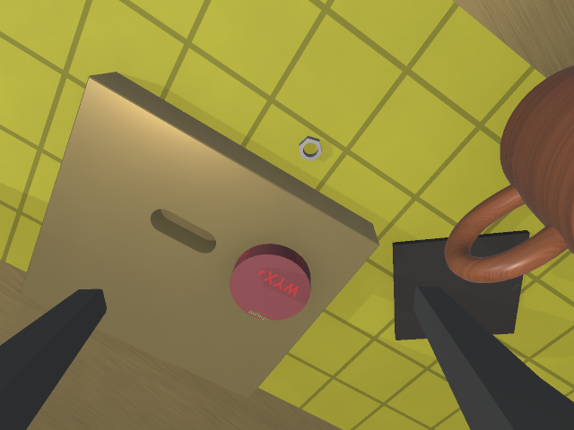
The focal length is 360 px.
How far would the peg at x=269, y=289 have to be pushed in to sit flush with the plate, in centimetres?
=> approximately 0.9 centimeters
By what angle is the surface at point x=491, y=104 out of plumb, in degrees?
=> approximately 90 degrees
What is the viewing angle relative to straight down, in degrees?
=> approximately 26 degrees
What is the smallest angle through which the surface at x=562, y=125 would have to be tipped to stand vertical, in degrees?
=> approximately 4 degrees
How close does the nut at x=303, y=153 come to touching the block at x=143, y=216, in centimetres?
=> approximately 1.1 centimeters
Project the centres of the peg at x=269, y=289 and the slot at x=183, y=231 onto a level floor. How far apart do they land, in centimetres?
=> approximately 4.7 centimeters
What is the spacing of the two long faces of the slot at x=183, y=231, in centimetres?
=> approximately 1.2 centimeters
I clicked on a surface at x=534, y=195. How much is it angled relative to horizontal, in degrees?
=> approximately 85 degrees
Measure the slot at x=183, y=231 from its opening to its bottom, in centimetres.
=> approximately 1.2 centimeters
